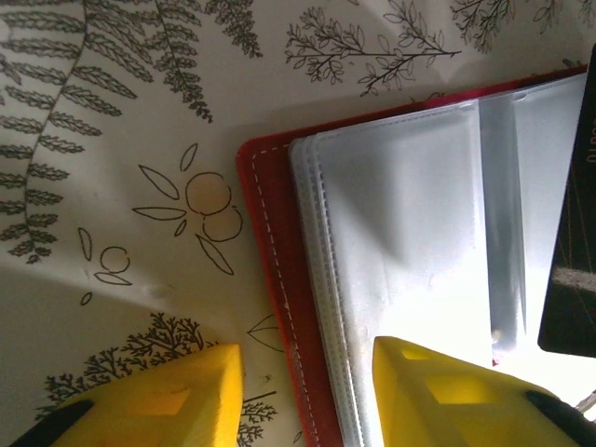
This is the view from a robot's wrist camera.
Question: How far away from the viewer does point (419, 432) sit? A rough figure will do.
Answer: around 2 in

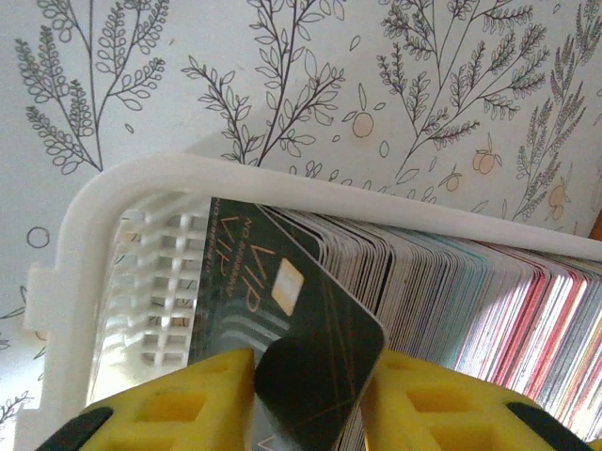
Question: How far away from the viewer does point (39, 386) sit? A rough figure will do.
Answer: around 5 in

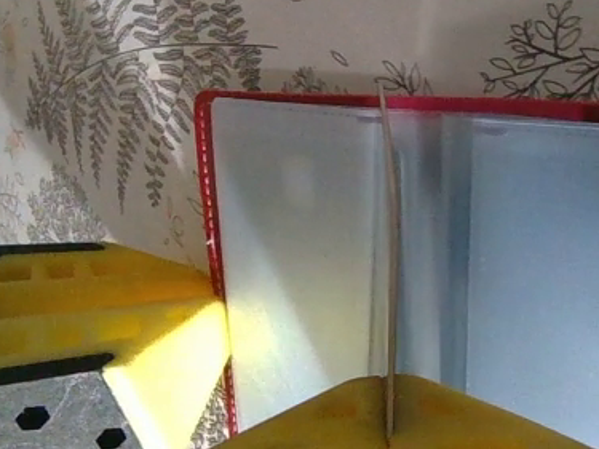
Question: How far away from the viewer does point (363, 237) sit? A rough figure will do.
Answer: around 5 in

